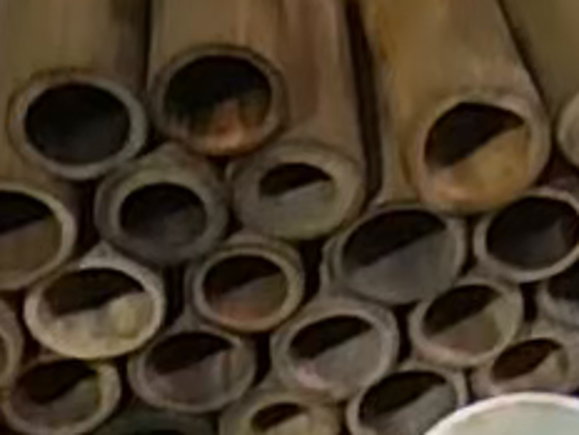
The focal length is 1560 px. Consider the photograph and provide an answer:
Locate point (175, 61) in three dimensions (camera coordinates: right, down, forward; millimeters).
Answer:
(-39, -55, 561)

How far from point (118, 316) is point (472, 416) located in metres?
0.169

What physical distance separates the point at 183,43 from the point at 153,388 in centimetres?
17.5

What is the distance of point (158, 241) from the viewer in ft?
2.018

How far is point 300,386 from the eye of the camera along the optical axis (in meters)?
0.673

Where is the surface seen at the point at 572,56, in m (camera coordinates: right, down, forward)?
(0.108, -0.062, 0.590)

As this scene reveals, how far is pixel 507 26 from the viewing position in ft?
2.028

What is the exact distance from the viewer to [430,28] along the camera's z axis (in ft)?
2.034

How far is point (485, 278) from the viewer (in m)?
0.645

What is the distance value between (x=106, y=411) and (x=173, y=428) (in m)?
0.030

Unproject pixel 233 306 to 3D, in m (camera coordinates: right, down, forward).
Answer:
(-0.022, 0.036, 0.642)

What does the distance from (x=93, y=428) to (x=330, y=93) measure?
0.602 feet

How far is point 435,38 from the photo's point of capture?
2.013 feet

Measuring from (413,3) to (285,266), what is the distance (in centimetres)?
11.8

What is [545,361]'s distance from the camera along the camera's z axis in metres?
0.710

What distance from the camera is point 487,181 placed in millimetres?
612

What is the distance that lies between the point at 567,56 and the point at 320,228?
0.117 meters

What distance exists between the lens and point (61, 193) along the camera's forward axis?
1.958 feet
